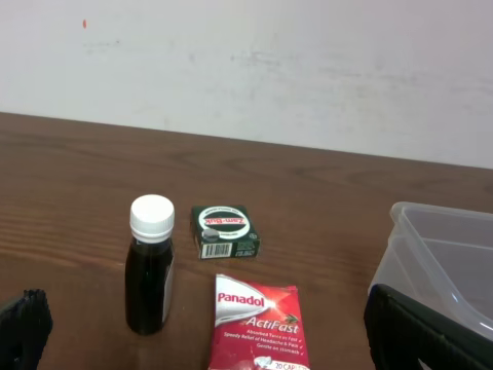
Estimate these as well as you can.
Question: If the bottle seen at (150,258) and the packet seen at (257,343) traded places, would the bottle seen at (150,258) then be on the right or left of the packet seen at (257,343) in the photo?
Answer: right

Question: Suppose someone at the camera is told the packet seen at (257,343) is rightward of the bottle seen at (150,258). Were they told the truth?
Answer: yes

